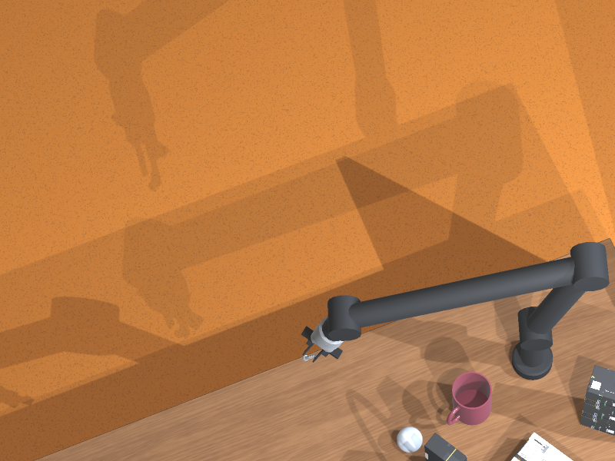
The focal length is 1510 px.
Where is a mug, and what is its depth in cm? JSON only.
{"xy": [470, 399], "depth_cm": 337.8}
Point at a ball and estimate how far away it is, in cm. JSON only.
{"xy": [409, 439], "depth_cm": 329.6}
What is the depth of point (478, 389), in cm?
337.6
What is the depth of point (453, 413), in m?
3.28
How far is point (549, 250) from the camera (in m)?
4.19
